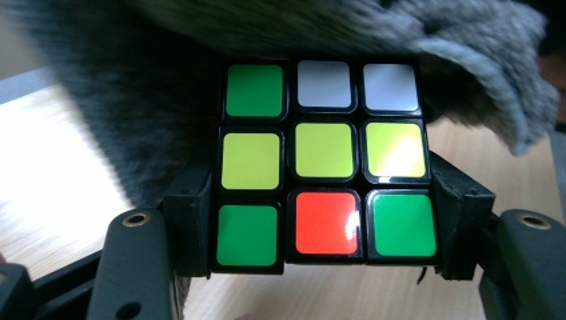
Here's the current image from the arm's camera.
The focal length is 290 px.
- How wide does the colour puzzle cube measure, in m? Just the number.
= 0.063
